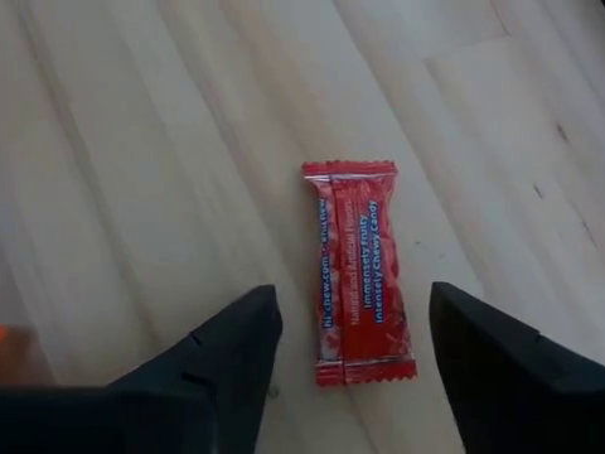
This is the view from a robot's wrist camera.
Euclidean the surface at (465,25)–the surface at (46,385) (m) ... 0.167
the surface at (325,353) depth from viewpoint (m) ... 0.103
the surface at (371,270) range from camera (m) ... 0.110
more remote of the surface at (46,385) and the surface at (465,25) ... surface at (465,25)
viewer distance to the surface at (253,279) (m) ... 0.104
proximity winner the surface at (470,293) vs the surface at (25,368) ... surface at (25,368)
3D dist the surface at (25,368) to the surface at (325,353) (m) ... 0.067
